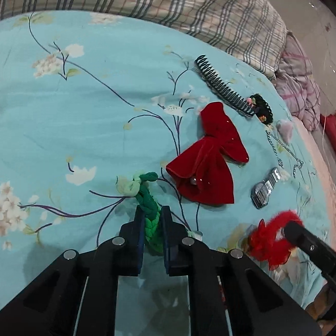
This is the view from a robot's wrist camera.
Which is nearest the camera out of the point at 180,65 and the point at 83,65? point at 83,65
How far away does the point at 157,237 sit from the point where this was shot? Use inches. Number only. 4.3
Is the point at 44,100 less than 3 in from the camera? no
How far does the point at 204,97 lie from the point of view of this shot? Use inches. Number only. 8.1
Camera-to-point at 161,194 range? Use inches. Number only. 5.4
